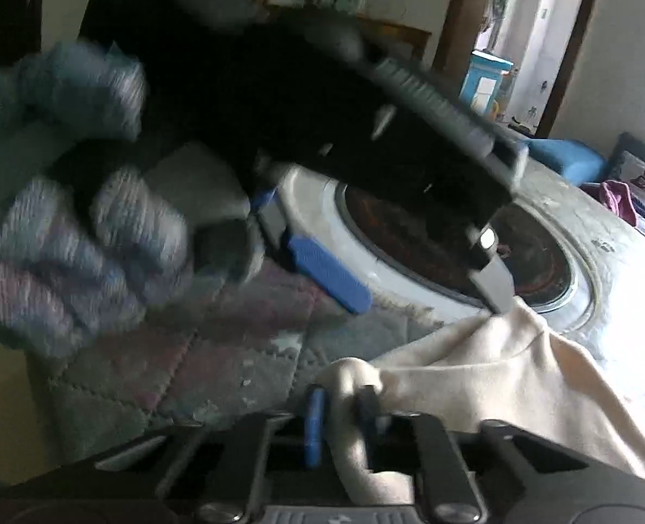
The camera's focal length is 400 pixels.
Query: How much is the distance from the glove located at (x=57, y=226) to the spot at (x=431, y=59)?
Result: approx. 259.2 cm
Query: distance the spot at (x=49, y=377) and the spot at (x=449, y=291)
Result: approx. 25.2 cm
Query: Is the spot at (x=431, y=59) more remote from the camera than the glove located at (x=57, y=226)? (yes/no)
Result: yes
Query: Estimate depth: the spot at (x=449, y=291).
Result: approx. 26.8 cm
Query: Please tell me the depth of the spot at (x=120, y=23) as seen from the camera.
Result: approx. 8.5 cm
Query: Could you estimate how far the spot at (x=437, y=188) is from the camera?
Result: approx. 10.0 cm
